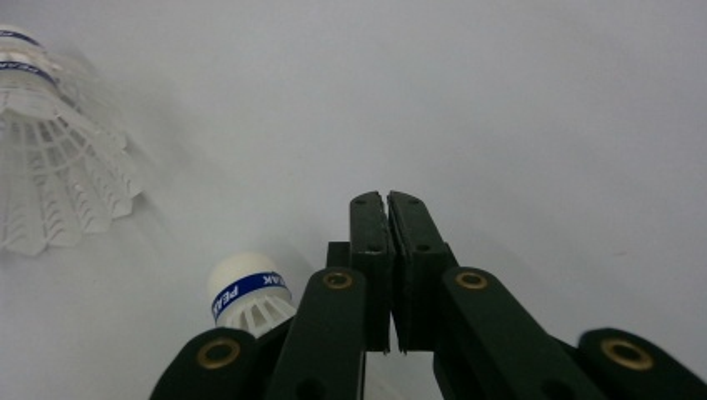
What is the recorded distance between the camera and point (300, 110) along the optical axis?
0.18 metres

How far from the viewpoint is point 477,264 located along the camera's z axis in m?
0.15

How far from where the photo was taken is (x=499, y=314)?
0.200ft

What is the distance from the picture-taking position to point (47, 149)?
15.9cm

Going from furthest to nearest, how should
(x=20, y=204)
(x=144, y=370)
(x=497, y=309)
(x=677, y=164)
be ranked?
1. (x=677, y=164)
2. (x=20, y=204)
3. (x=144, y=370)
4. (x=497, y=309)

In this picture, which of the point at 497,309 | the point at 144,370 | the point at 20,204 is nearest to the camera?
the point at 497,309

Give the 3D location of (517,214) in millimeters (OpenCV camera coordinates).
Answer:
(73, 6, 159)

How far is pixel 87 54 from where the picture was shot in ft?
0.60

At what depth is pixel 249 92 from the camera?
0.588 ft

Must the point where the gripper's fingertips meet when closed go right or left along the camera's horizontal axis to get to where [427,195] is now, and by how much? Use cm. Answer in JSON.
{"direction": "right", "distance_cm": 2.4}

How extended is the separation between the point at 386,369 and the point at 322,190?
75 mm

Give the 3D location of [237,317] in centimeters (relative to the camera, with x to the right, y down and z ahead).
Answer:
(-3.0, 3.1, 9.4)

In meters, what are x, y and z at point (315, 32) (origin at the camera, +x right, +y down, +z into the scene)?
(-0.020, -0.092, 0.199)

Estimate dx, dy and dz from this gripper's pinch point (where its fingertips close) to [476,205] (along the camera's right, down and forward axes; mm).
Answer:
(46, -4, 47)

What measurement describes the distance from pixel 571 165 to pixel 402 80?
0.301ft

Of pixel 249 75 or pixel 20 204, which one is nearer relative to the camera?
pixel 20 204

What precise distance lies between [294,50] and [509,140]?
4.72 inches

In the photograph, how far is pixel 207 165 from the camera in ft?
0.53

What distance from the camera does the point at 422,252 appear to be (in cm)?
7.5

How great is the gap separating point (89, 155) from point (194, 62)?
67 mm

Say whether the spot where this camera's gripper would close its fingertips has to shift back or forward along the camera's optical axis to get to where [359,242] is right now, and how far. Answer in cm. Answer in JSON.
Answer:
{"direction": "back", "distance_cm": 3.2}

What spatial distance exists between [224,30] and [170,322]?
15.1 centimetres

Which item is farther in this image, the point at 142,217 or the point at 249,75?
the point at 249,75

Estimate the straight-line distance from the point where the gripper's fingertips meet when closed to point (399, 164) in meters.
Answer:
0.06

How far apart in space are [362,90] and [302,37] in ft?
0.16

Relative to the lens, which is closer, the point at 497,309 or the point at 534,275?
the point at 497,309

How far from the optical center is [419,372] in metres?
0.13
